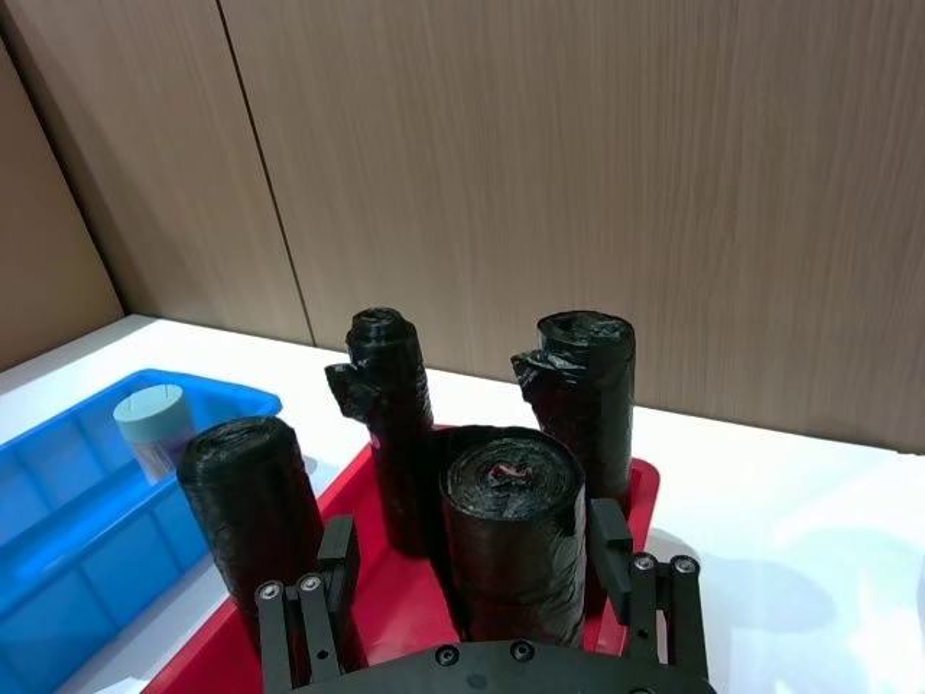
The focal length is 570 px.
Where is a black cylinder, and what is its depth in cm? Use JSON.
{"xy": [512, 490], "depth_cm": 17.8}
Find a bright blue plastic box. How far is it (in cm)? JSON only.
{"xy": [97, 541], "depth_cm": 32.0}
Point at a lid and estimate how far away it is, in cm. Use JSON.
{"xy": [152, 412], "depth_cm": 41.3}
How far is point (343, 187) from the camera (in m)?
0.547
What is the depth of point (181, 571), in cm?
37.8
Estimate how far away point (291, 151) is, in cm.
56.0
